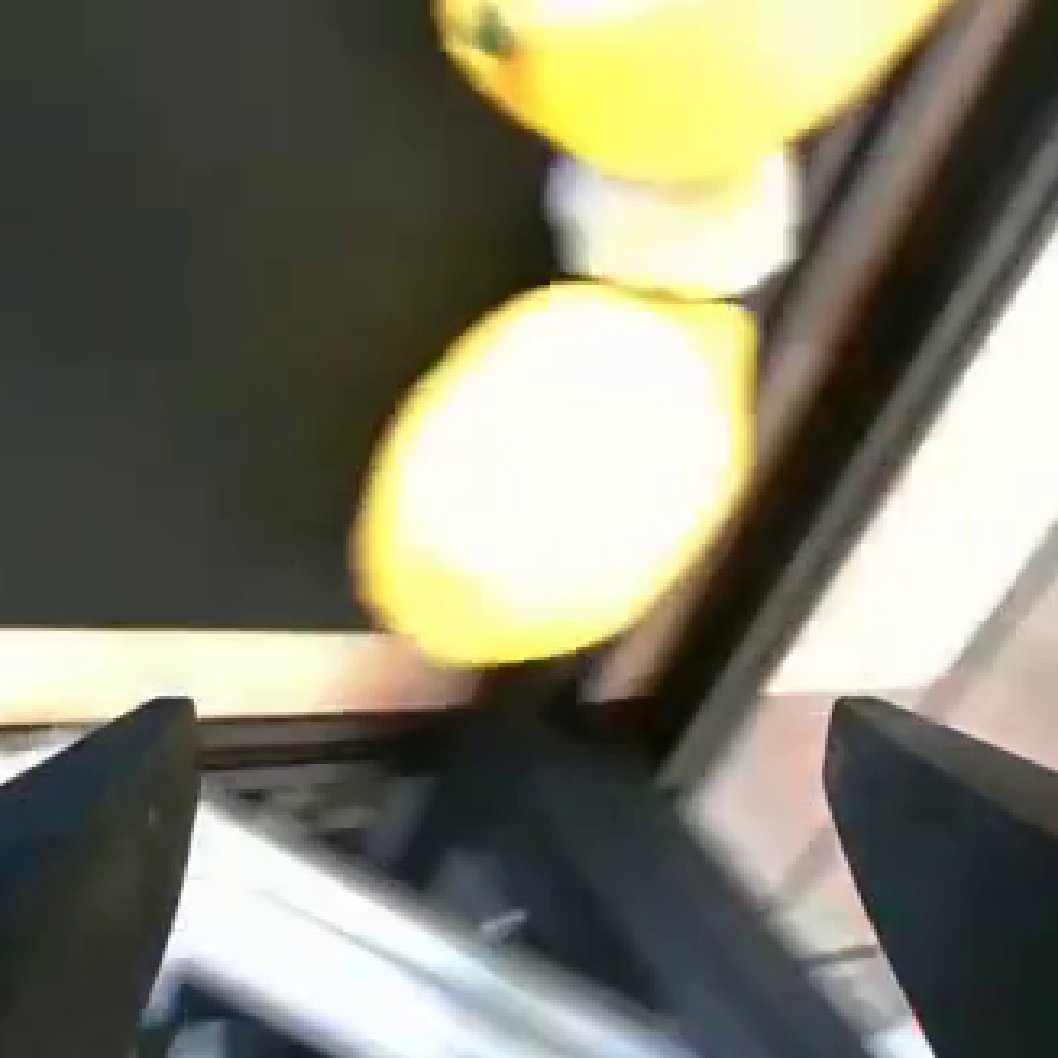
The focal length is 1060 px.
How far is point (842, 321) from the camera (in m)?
0.207
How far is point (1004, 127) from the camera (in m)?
0.190
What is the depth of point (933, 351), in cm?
21.1
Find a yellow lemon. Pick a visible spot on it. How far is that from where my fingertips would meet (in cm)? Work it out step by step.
Where the fingertips would meet: at (542, 765), depth: about 10.9 cm
Yellow lemon: at (558, 470), depth: about 16.2 cm
Forward = object depth - fingertip depth = 16.2 - 10.9 = 5.3 cm
Right of the fingertips: about 0.8 cm
Down from the fingertips: about -3.6 cm
Total distance = sqrt(forward^2 + right^2 + down^2) = sqrt(5.3^2 + 0.8^2 + (-3.6)^2) = 6.5 cm
